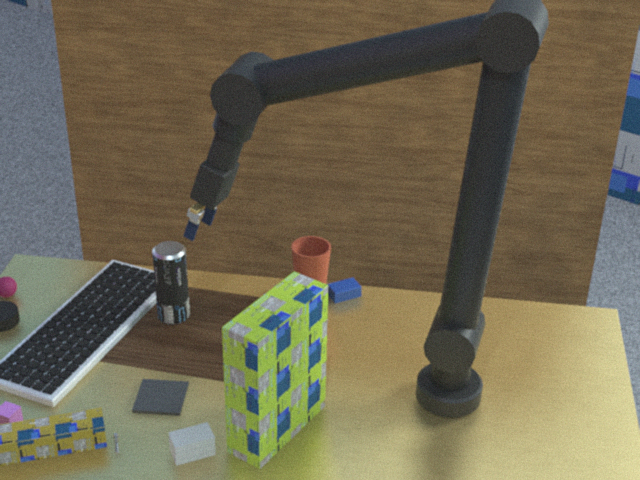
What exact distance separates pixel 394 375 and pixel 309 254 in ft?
0.890

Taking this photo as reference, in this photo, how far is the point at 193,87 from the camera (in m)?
2.012

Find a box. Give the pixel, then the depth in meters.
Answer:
[275, 368], 1.361 meters

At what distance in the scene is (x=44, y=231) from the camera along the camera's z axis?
371.1cm

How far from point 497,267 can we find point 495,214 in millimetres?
802

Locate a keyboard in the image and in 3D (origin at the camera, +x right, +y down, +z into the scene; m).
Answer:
(78, 334), at (-0.384, 0.150, 1.638)

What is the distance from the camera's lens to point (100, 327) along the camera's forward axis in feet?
5.427

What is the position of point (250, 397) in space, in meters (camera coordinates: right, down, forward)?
(-0.092, 0.208, 1.358)

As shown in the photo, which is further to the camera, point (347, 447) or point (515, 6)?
point (347, 447)

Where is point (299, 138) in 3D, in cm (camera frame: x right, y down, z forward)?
(-4.1, -20.1, 203.9)

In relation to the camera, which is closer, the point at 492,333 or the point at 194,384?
the point at 194,384

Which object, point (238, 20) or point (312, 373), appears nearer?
point (312, 373)

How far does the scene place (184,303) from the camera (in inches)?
66.01

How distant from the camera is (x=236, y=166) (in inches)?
58.22

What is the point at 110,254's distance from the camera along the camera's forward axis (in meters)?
2.251

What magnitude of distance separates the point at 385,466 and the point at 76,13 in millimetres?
1073

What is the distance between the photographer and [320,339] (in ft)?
4.740

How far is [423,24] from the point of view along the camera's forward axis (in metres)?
1.882

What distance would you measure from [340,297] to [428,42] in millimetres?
607
